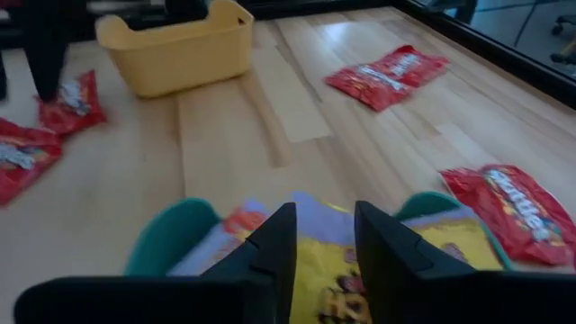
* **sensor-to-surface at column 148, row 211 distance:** 8.2 inches
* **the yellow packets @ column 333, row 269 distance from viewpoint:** 4.6 inches
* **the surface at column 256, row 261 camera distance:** 2.5 inches
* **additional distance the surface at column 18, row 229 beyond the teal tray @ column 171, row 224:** 2.4 inches
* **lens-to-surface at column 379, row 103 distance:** 11.7 inches
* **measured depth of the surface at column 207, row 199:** 8.5 inches
